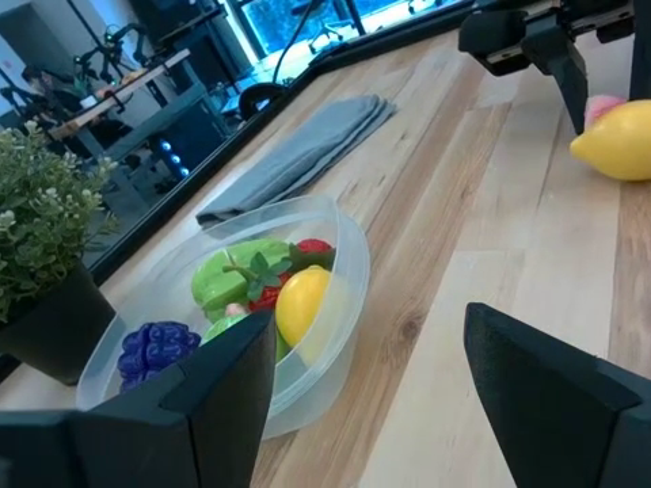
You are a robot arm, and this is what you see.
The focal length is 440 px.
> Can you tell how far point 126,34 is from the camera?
356 centimetres.
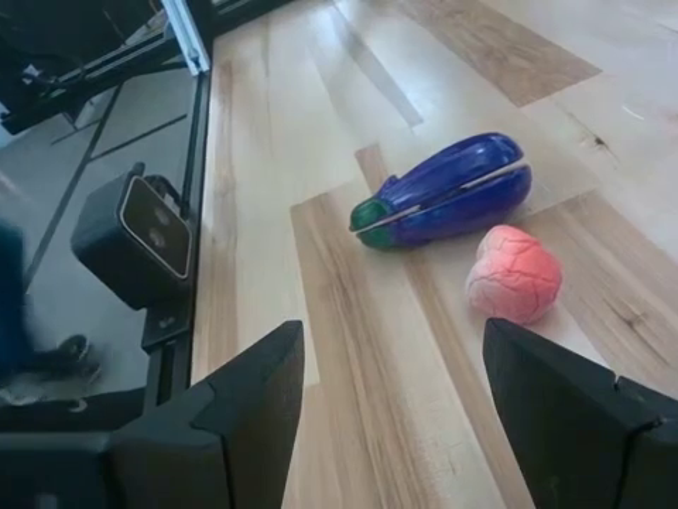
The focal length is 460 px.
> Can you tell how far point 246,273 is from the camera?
22 centimetres.
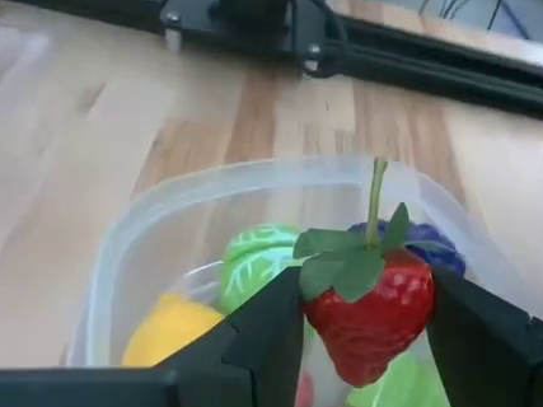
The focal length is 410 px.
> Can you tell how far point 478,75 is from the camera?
36 centimetres.
